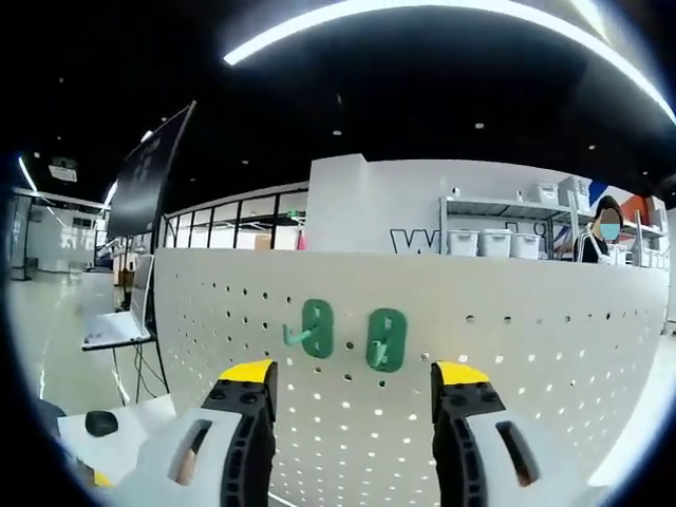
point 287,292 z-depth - 6.6 in
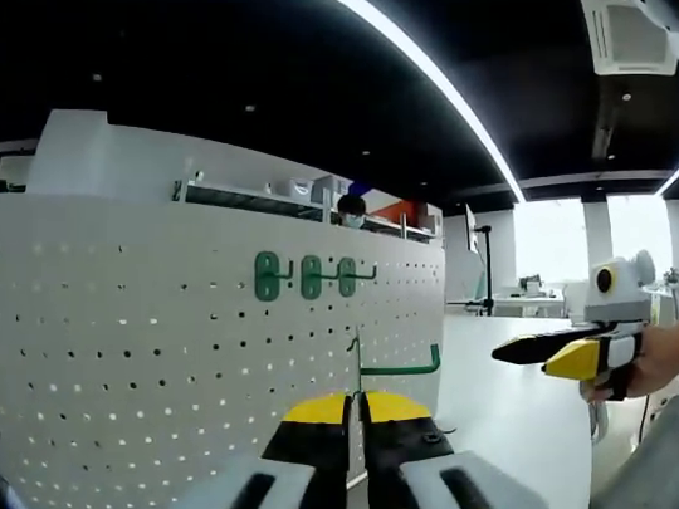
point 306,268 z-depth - 10.4 in
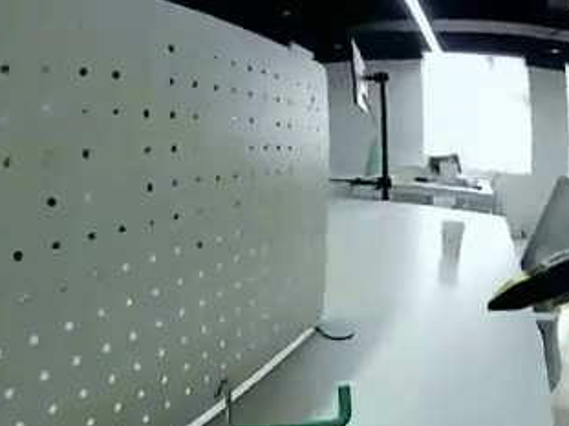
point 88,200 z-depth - 8.4 in
